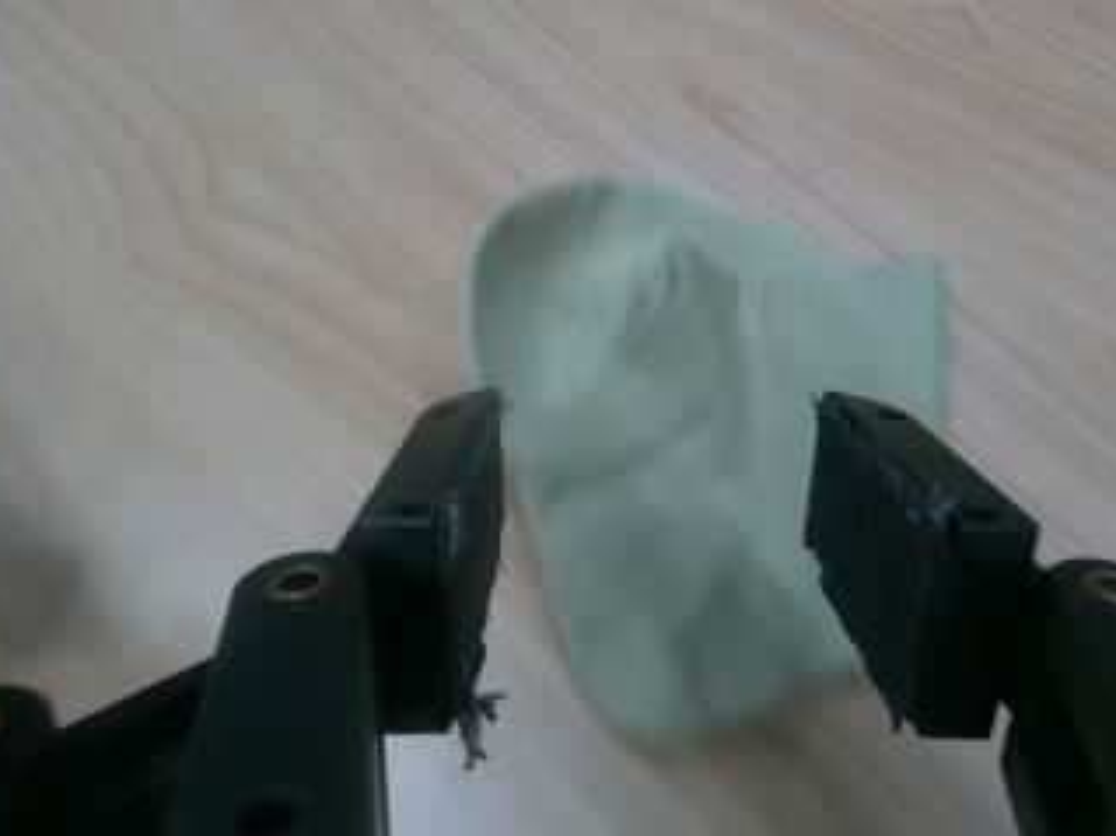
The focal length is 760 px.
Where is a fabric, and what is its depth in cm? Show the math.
Pixel: (662, 320)
Opposite edges: (604, 713), (739, 217)
Size in pixels = √((739 - 604)² + (713 - 217)²) = 514 px
True size ≈ 11.4 cm
Depth = focal length · true size / size in pixels = 760 · 11.4 / 514 = 16.9 cm
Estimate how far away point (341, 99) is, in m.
0.211
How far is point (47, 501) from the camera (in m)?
0.175
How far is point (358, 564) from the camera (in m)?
0.072
